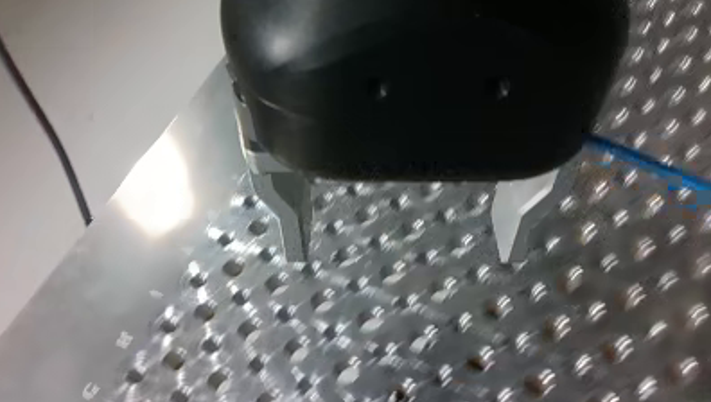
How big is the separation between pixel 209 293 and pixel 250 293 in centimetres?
1.7

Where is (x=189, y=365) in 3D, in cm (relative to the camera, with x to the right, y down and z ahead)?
(-6.0, 5.9, 19.6)

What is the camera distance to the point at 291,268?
0.213 meters

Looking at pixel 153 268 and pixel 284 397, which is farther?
pixel 153 268

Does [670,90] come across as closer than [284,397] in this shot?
No

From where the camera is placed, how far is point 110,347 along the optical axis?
0.669 feet

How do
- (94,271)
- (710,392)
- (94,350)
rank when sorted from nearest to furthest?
(710,392) → (94,350) → (94,271)

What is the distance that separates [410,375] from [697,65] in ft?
0.622

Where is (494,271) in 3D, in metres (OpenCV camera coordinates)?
(0.051, 0.026, 0.200)

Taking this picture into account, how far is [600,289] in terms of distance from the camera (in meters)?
0.191

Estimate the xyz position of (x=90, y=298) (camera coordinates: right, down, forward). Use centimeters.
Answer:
(-10.5, 3.9, 21.7)

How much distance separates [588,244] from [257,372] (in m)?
0.129

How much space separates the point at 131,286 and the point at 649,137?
8.59 inches

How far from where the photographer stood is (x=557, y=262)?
199mm

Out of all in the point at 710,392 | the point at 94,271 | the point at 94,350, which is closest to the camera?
the point at 710,392

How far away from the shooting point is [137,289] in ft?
0.711

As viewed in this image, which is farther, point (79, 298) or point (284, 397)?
point (79, 298)

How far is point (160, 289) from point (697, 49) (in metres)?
0.257

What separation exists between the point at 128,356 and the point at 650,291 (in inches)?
7.42

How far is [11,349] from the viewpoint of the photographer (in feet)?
0.685

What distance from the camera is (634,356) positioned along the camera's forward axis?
176mm

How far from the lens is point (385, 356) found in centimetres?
18.8

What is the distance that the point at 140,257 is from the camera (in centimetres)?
22.5
